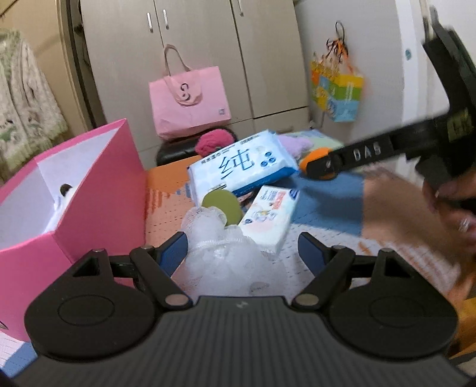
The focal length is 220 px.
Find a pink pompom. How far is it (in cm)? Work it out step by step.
Location: (217, 139)
Endpoints: (194, 150), (230, 133)
Span in the image = √((230 − 194)² + (150 − 133)²) = 40 px
Real span ≈ 5.8 cm
Distance from the camera = focal length × real span / span in the image = 220 × 5.8 / 40 = 31.9 cm
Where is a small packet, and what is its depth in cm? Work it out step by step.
Location: (267, 221)
Endpoints: (248, 209), (290, 224)
Span in the image = √((290 − 248)² + (224 − 209)²) = 45 px
Real span ≈ 4.2 cm
Distance from the camera = focal length × real span / span in the image = 220 × 4.2 / 45 = 20.5 cm
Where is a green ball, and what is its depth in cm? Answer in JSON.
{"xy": [222, 199], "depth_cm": 21.6}
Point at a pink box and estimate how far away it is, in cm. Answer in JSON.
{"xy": [100, 161], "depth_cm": 15.6}
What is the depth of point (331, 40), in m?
0.715
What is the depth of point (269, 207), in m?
0.212
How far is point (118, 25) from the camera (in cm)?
68.9
